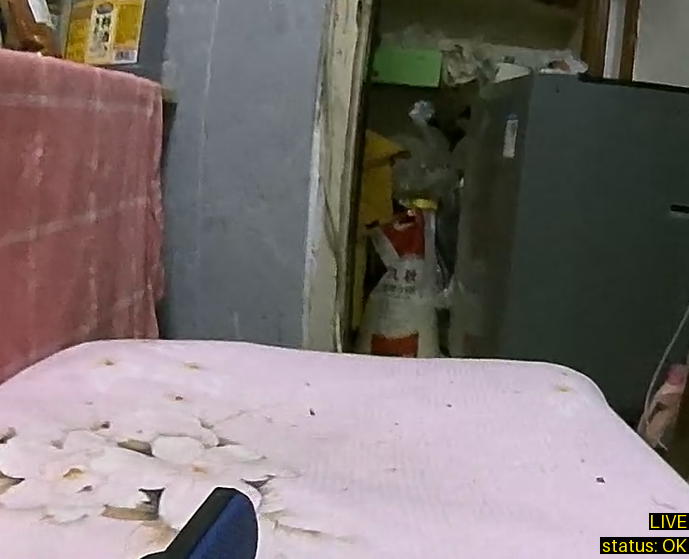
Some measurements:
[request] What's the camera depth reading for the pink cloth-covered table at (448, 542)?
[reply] 22.4 cm
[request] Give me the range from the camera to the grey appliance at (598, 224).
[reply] 114.2 cm
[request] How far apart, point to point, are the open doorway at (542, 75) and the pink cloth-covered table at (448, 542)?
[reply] 106.1 cm
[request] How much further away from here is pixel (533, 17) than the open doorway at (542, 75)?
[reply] 83.1 cm
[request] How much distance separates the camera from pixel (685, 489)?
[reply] 25.2 cm
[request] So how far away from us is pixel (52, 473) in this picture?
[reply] 26.5 cm
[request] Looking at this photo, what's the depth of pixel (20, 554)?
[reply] 20.3 cm
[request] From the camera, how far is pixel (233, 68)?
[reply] 76.0 cm
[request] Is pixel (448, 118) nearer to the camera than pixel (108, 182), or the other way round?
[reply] Pixel (108, 182)
